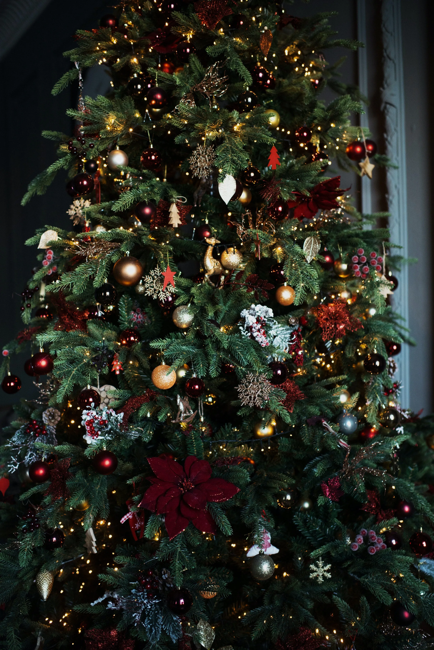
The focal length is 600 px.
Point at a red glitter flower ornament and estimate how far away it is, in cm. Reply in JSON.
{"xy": [184, 493], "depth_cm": 157.6}
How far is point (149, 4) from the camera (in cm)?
185.4
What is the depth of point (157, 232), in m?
1.74
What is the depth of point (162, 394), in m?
1.73
